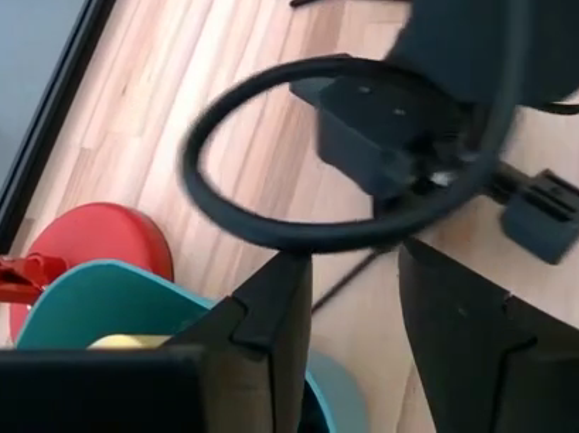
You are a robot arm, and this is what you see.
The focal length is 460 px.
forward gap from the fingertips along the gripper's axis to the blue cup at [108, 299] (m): 0.127
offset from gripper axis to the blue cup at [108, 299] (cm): 13.0 to the left, then 9.7 down
